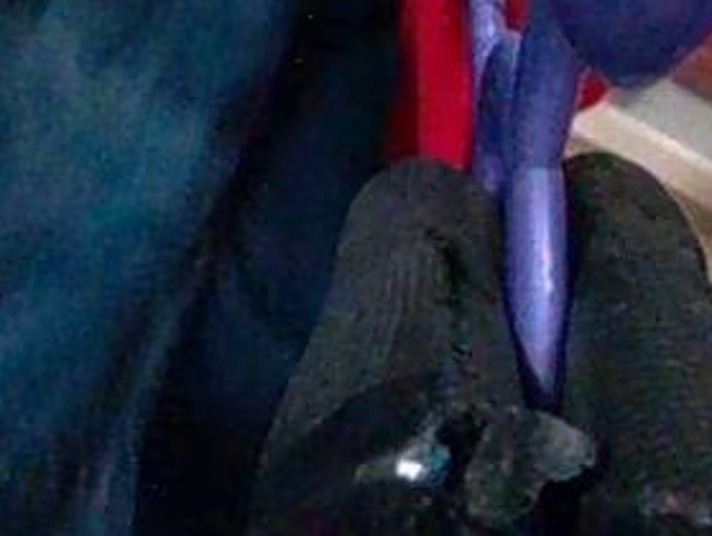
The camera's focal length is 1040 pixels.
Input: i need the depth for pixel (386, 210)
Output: 0.079 meters
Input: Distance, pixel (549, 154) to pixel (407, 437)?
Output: 0.029 meters
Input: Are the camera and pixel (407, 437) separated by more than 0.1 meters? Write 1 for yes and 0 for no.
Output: 0
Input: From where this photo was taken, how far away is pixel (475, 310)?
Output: 0.071 meters
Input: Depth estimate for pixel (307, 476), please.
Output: 0.063 meters
